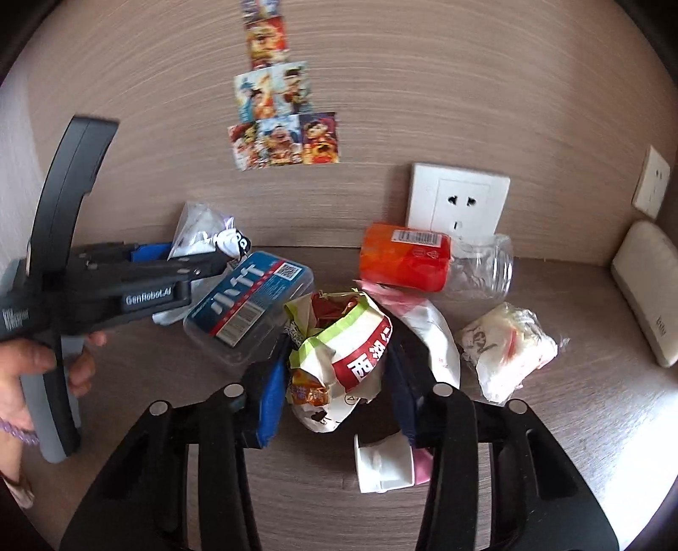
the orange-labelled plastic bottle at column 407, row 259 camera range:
153mm
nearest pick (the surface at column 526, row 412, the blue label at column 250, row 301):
the surface at column 526, row 412
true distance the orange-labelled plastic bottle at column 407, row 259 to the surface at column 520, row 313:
81mm
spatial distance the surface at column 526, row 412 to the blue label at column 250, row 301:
152mm
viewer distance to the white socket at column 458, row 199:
184mm
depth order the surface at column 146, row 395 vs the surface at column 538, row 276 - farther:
the surface at column 538, row 276
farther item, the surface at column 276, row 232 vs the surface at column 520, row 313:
the surface at column 276, row 232
